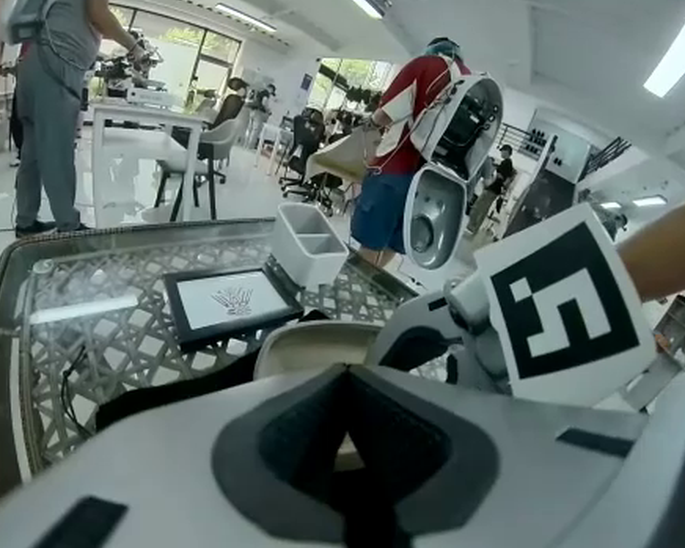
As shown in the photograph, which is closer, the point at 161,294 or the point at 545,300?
the point at 545,300

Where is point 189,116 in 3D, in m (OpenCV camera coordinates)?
(-0.788, -0.787, 0.918)

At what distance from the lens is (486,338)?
0.381ft

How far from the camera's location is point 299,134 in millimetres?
2625

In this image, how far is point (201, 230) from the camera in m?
0.39

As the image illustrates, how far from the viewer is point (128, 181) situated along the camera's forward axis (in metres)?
1.68

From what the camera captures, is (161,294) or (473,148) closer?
(161,294)

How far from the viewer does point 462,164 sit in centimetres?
104.4

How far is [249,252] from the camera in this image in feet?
1.33

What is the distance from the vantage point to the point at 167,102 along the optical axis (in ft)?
2.98

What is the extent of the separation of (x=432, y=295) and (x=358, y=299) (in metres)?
0.25

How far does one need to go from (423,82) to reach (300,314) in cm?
115.6

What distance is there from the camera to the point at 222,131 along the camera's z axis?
135.5cm

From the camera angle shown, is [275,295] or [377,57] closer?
[275,295]

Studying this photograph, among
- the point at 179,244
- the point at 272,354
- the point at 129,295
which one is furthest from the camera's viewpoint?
the point at 179,244

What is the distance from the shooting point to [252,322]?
0.860 feet

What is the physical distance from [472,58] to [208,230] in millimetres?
4008

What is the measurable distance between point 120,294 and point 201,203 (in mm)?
2093

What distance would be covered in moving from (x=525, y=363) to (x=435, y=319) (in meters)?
0.08

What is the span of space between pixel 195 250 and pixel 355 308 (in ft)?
0.92

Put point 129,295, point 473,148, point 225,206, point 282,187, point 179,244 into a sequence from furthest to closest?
1. point 282,187
2. point 225,206
3. point 473,148
4. point 179,244
5. point 129,295

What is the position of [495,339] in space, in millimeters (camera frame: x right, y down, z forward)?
(80, 36, 111)

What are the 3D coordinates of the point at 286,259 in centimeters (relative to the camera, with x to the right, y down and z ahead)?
(-9.0, -2.2, 37.3)
